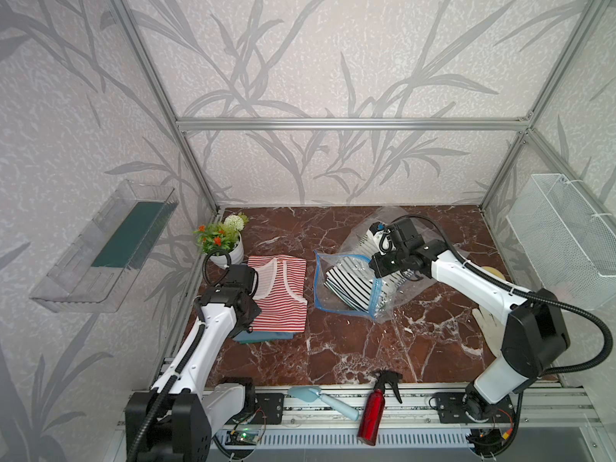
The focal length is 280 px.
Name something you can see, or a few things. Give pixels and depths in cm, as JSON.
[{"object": "red spray bottle", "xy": [374, 400], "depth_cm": 73.9}]
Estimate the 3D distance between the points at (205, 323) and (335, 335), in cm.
45.9
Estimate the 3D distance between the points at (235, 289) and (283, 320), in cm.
32.2
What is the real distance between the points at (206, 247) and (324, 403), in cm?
58.4
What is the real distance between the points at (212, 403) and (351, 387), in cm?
40.4
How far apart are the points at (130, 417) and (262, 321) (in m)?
0.459
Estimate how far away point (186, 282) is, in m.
1.056
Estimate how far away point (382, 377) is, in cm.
78.5
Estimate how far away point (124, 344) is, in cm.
76.1
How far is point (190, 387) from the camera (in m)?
0.417
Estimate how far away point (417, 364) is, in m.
0.828
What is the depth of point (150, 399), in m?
0.395
